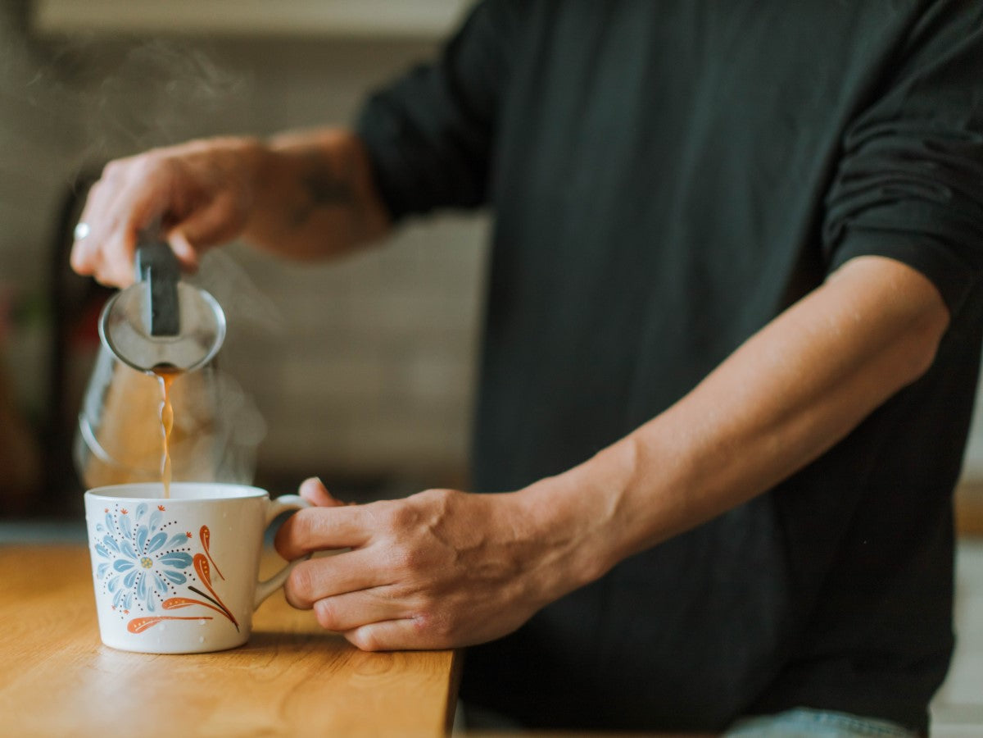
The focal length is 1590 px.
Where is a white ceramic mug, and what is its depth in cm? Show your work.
Position in the image: (180, 562)
Opposite edges: (95, 589), (308, 506)
Apparent span = sqrt((308 - 95)^2 + (589 - 506)^2) = 229 px
Physical span: about 11.5 cm
Distance from the camera = focal length * physical span / apparent span = 1590 * 11.5 / 229 = 79.8 cm
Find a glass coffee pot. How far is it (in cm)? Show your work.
Position in the image: (137, 385)
Opposite edges: (152, 240), (170, 476)
Apparent span = sqrt((170 - 152)^2 + (476 - 240)^2) = 237 px
Physical span: about 13.7 cm
Distance from the camera = focal length * physical span / apparent span = 1590 * 13.7 / 237 = 91.9 cm
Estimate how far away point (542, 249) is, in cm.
122.6
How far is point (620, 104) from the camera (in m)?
1.188
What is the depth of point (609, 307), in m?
1.168
